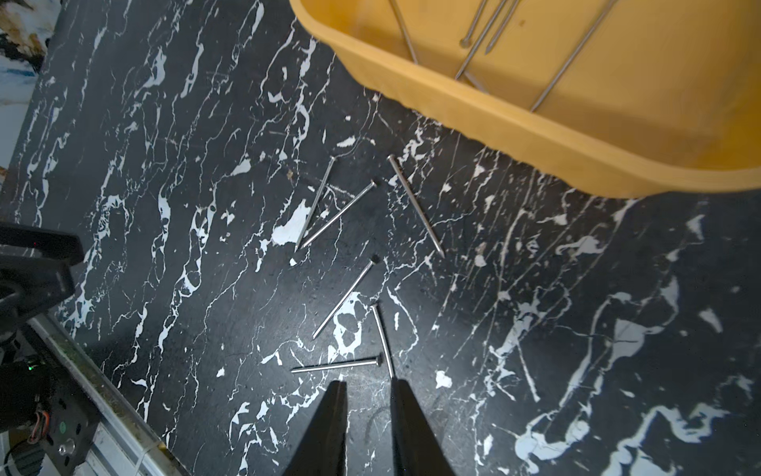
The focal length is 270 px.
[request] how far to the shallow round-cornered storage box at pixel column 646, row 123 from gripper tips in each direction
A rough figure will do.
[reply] right: 15 centimetres; up: 8 centimetres; forward: 9 centimetres
